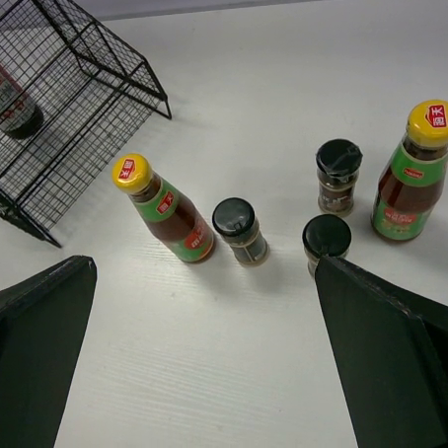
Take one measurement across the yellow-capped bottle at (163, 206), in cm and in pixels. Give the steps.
Real span ~ 4.4 cm
Endpoints: (146, 224), (179, 192)
Apparent span = sqrt((179 - 146)**2 + (224 - 192)**2) = 46 px
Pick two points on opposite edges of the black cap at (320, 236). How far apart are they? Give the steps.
Real span ~ 3.9 cm
Endpoints: (303, 238), (350, 233)
Apparent span = sqrt((350 - 303)**2 + (238 - 233)**2) = 47 px
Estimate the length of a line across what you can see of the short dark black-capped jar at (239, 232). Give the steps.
Real span ~ 3.7 cm
Endpoints: (223, 239), (258, 225)
Apparent span = sqrt((258 - 223)**2 + (239 - 225)**2) = 38 px
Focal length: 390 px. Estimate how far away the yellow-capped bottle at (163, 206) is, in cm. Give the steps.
Distance from the camera = focal length * real span / apparent span = 390 * 4.4 / 46 = 37.3 cm
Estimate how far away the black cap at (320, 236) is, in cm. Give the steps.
Distance from the camera = focal length * real span / apparent span = 390 * 3.9 / 47 = 32.4 cm
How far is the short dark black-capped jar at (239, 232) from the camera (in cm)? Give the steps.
Distance from the camera = focal length * real span / apparent span = 390 * 3.7 / 38 = 38.0 cm
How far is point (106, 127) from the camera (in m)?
0.604
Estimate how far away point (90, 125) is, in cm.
57.8
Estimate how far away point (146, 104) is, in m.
0.595
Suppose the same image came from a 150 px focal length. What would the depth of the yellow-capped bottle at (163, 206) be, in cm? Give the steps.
Distance from the camera = focal length * real span / apparent span = 150 * 4.4 / 46 = 14.3 cm
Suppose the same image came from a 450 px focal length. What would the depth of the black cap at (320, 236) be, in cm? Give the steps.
Distance from the camera = focal length * real span / apparent span = 450 * 3.9 / 47 = 37.3 cm
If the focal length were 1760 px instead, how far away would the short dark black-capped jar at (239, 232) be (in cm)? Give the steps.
Distance from the camera = focal length * real span / apparent span = 1760 * 3.7 / 38 = 171.4 cm
